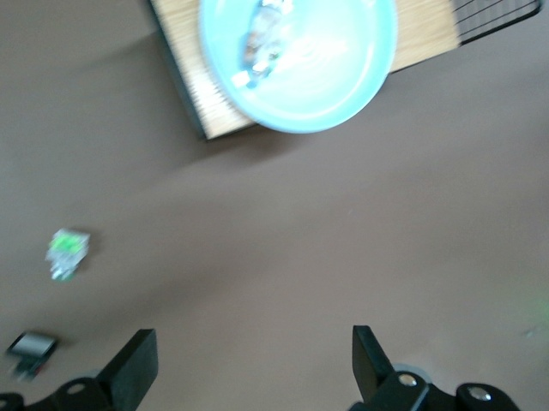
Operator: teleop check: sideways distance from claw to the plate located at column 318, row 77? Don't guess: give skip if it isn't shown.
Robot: Right by 5.1 centimeters.
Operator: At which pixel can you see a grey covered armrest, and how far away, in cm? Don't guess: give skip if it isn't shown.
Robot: skip
